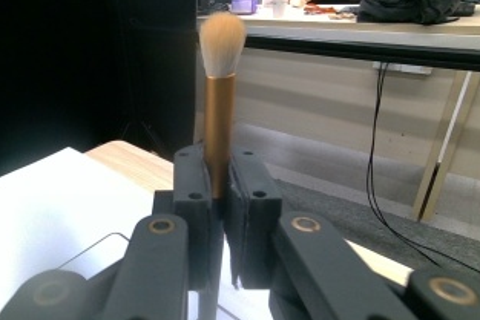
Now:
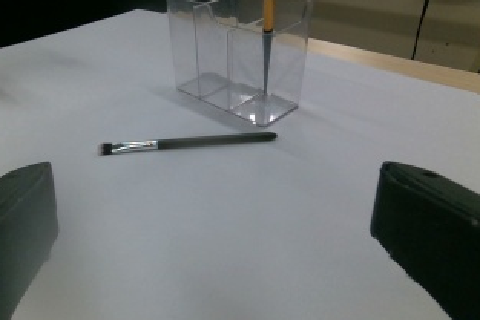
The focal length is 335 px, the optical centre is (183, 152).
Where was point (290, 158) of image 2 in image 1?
out of view
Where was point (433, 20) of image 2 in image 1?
[386, 112]
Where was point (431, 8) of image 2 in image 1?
[384, 101]
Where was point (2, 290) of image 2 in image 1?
on the gripper
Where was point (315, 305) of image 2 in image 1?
out of view
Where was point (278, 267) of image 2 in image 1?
out of view
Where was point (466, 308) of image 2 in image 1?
on the gripper
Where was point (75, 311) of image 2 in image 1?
out of view
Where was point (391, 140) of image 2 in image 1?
out of view
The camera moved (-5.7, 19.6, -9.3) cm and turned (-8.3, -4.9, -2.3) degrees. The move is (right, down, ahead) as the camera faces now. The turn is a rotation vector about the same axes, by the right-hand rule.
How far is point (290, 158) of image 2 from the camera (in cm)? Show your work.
Same point in image 1: out of view, so can't triangulate
Estimated depth ≈ 26.2 cm
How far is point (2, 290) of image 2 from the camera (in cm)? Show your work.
Same point in image 1: it moves with the camera, so can't triangulate
Estimated depth ≈ 5.8 cm
